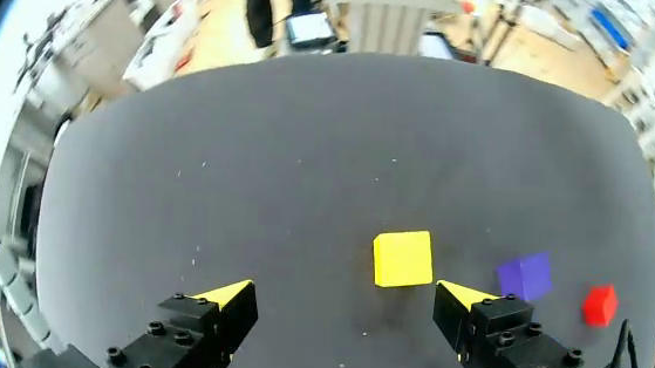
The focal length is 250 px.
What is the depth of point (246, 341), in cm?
14.0
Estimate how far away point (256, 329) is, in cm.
14.3
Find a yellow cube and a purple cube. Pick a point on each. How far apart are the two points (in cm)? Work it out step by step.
Yellow cube: at (402, 258), depth ≈ 13.5 cm
Purple cube: at (525, 277), depth ≈ 13.3 cm
Offset across the image ≈ 9.2 cm
Depth offset = 13.5 − 13.3 = 0.2 cm
Straight-line distance = √(offset across the image² + depth offset²) = √(9.2² + 0.2²) = 9.2 cm
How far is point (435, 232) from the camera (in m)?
0.17
